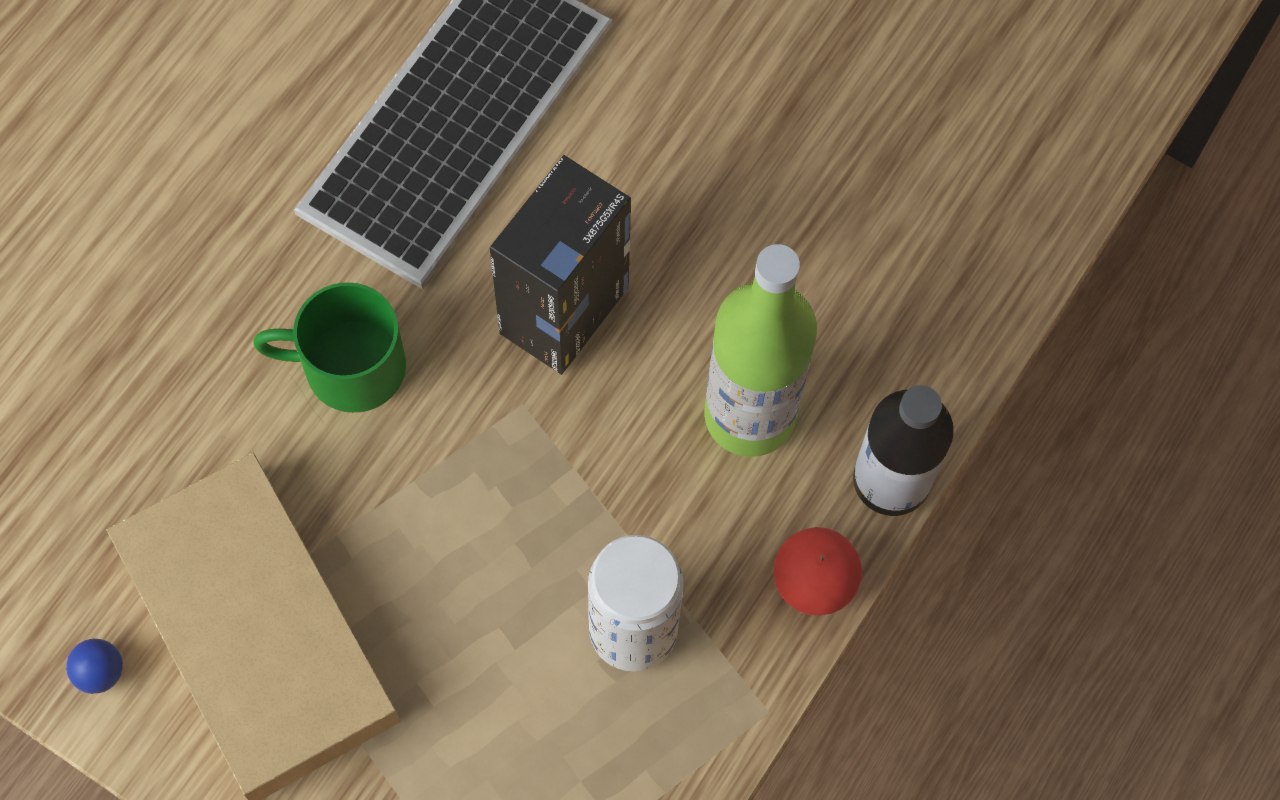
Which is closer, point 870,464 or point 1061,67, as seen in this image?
point 870,464

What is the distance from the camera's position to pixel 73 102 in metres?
1.88

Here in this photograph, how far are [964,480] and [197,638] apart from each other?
3.683 ft

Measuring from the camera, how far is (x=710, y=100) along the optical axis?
6.189 feet

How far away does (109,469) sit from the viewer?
1758mm

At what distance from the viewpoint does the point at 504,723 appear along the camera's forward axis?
169.0 centimetres

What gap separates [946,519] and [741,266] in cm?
76.8

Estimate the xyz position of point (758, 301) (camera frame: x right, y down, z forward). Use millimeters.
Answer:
(84, -70, 1539)

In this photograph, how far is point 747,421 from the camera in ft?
5.56

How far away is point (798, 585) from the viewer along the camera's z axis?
1.68 m

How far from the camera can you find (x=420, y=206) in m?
1.83

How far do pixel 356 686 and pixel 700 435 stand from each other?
0.35m

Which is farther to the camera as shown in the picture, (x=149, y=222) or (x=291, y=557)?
(x=149, y=222)

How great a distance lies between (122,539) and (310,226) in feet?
1.05

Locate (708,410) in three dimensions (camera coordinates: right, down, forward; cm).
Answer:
(5.5, 0.9, 174.8)

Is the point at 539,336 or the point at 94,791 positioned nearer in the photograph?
the point at 539,336

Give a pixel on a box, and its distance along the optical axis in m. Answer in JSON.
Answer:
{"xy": [253, 628], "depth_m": 1.669}

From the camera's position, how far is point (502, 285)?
1698 mm
